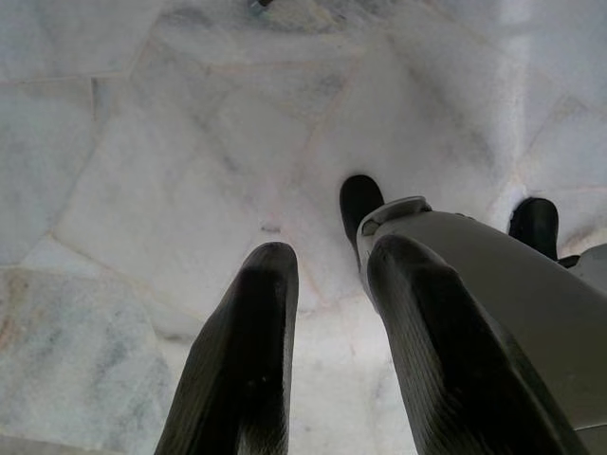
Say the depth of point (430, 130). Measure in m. approx. 0.632 m
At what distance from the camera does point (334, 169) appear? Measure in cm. approx. 64.4 cm
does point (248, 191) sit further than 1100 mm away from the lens no
